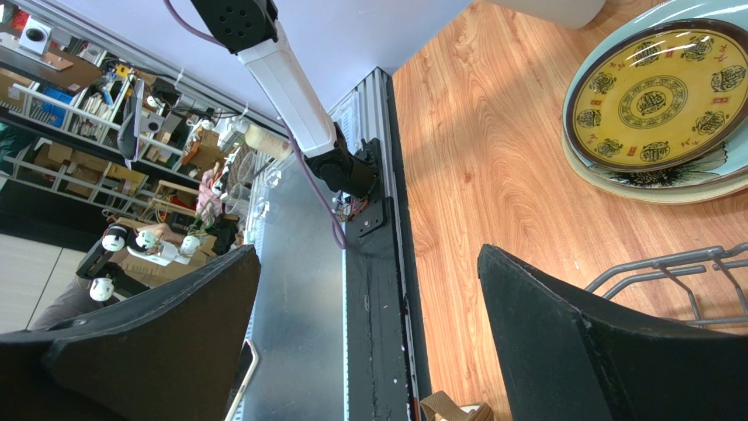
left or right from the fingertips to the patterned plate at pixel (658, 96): Right
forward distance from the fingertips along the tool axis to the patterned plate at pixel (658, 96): 0.229 m
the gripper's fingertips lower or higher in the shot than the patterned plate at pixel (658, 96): Lower
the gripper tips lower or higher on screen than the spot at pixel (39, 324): Higher
